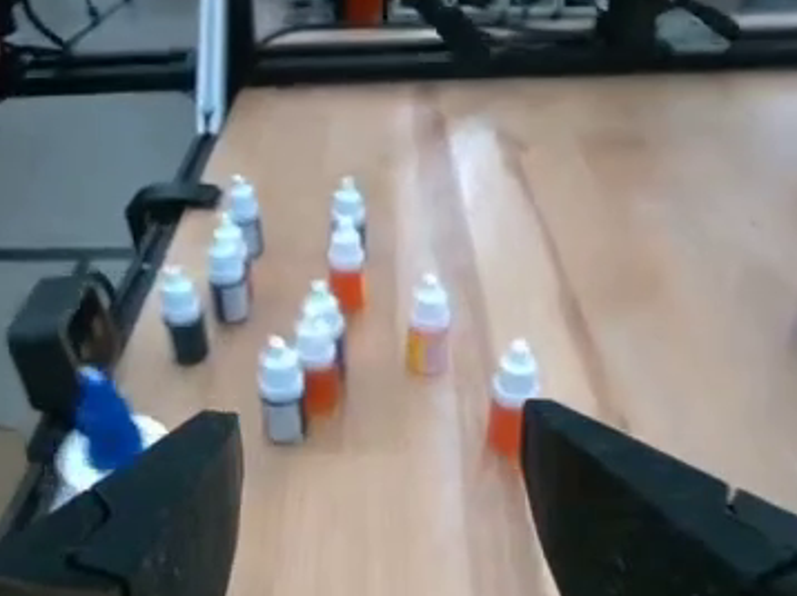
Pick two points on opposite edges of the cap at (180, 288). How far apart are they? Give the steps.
True size: about 2.6 cm
Opposite edges: (180, 267), (180, 323)
Apparent size = 323 - 267 = 56 px
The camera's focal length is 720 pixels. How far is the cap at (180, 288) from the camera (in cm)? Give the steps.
Distance = focal length * true size / apparent size = 720 * 2.6 / 56 = 33.4 cm
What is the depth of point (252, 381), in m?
0.342
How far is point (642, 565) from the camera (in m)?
0.075
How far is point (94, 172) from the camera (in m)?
2.451
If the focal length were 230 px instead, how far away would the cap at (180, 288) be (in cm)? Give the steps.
Distance = focal length * true size / apparent size = 230 * 2.6 / 56 = 10.7 cm
